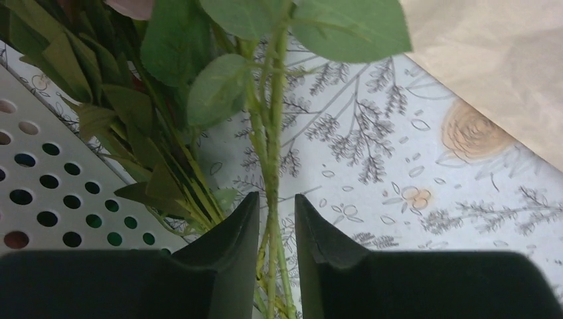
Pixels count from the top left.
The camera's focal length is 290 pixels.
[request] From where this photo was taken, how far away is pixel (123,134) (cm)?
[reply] approx. 11.9cm
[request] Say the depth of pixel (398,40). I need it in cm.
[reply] approx. 9.6cm
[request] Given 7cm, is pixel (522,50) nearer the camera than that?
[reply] nope
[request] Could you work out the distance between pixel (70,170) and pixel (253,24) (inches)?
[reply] approx. 5.5in
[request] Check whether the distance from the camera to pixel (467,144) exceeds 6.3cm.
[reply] yep
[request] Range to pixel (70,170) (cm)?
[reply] approx. 16.0cm
